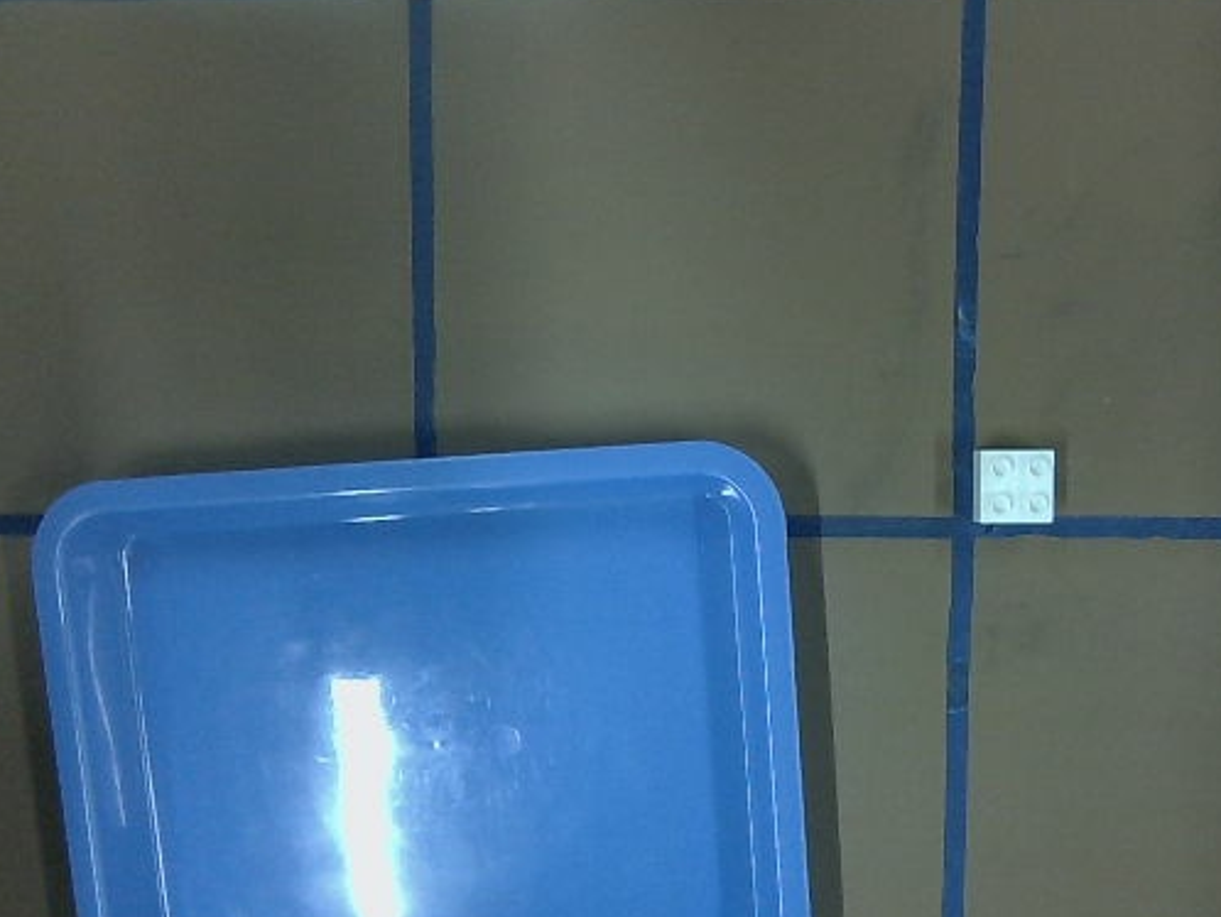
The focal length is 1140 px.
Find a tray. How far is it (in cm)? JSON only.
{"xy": [427, 749], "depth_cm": 53.8}
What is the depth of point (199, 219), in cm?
51.8
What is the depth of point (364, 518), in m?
0.527
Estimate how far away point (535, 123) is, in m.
0.508
